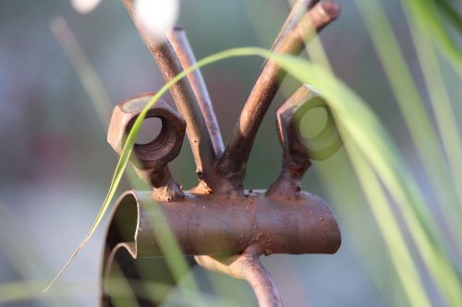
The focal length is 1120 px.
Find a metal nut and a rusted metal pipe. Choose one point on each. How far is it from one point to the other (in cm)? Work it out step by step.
Metal nut: pixel (155, 146), depth ≈ 33.0 cm
Rusted metal pipe: pixel (221, 231), depth ≈ 33.7 cm
Gap across the image ≈ 3.2 cm
Depth gap = 33.7 - 33.0 = 0.7 cm
Distance = √(gap across the image² + depth gap²) = √(3.2² + 0.7²) = 3.3 cm
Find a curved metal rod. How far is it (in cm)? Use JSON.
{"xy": [197, 85], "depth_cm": 39.5}
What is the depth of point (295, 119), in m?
0.328
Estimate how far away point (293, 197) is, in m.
0.348
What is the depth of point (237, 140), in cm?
33.8
